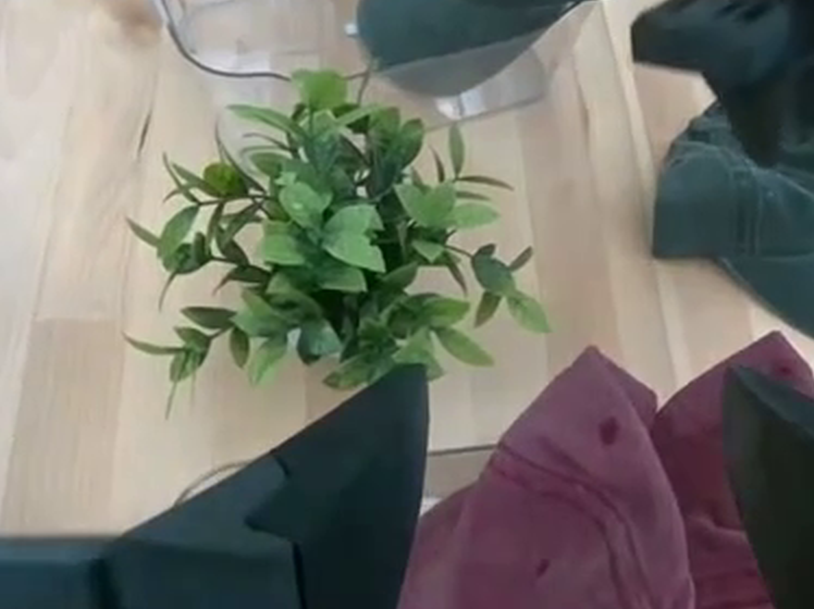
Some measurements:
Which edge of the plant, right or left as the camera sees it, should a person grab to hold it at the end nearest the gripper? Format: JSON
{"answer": "right"}
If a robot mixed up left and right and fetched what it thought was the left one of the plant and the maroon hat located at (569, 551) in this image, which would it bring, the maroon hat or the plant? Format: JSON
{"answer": "the maroon hat"}
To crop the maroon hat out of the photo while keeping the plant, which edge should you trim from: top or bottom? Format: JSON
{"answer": "bottom"}
